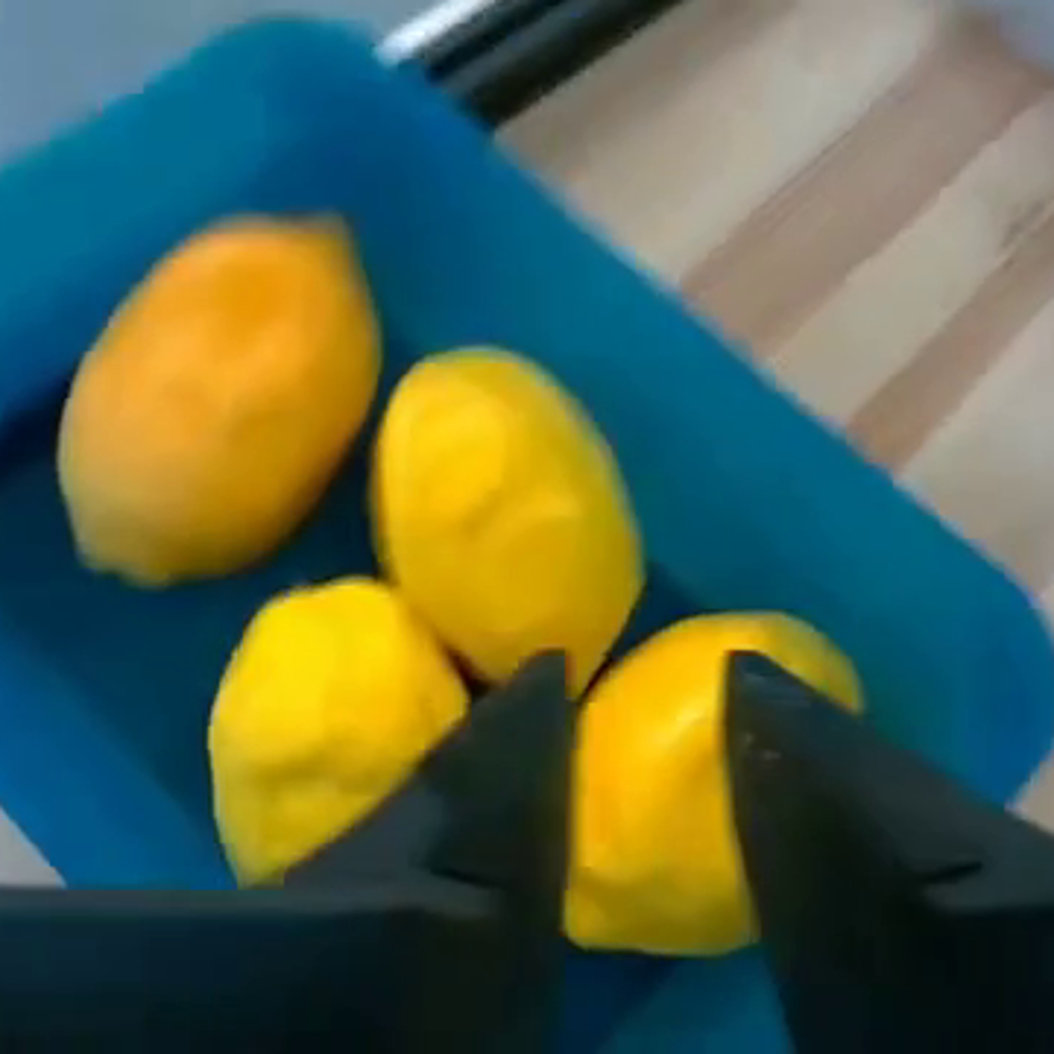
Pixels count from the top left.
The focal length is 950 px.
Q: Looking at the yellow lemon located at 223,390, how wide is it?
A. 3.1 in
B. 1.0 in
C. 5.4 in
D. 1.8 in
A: D.
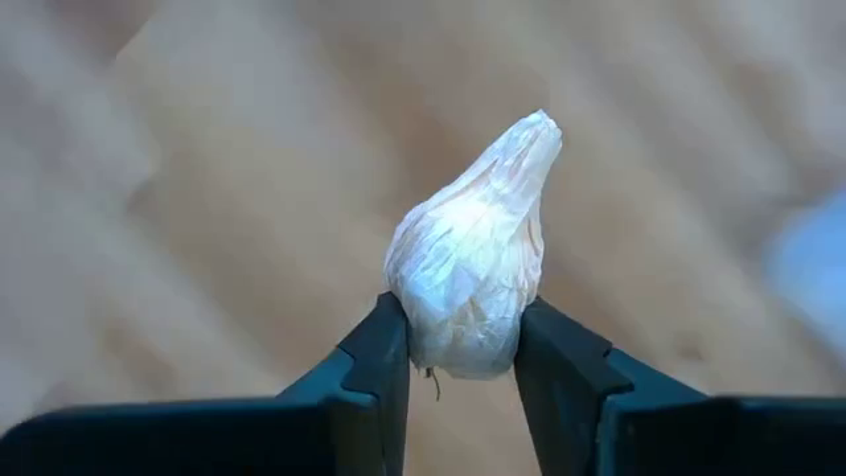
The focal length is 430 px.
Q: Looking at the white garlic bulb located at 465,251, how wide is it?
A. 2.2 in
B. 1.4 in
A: B.
